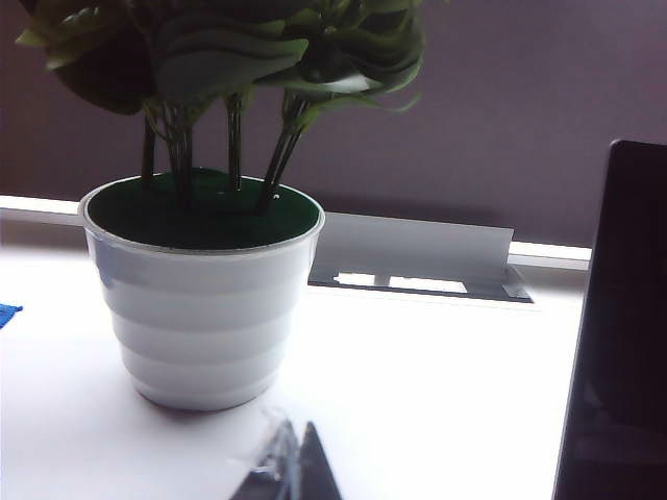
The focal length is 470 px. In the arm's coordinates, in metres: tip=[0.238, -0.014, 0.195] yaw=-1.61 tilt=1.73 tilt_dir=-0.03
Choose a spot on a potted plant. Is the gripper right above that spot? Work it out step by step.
Potted plant: pixel (203, 302)
Where the gripper would land: below the picture
Offset right in the picture ≈ -0.070 m
Offset up in the picture ≈ 0.177 m
Picture right, in the arm's axes = (cos(yaw), sin(yaw)) = (cos(-1.61), sin(-1.61)) = (-0.039, -0.999)
Picture up, in the arm's axes = (-sin(yaw), cos(yaw)) = (0.999, -0.039)
Move = offset right * picture right + offset up * picture up = -0.070 * (-0.039, -0.999) + 0.177 * (0.999, -0.039) = (0.180, 0.063) m
New position = tip + move = (0.238, -0.014) + (0.180, 0.063) = (0.418, 0.049) m
Length of the move = sqrt(0.180^2 + 0.063^2) = 0.191 m
Lined up (within 0.02 m)? 0.191 >= 0.02, so no
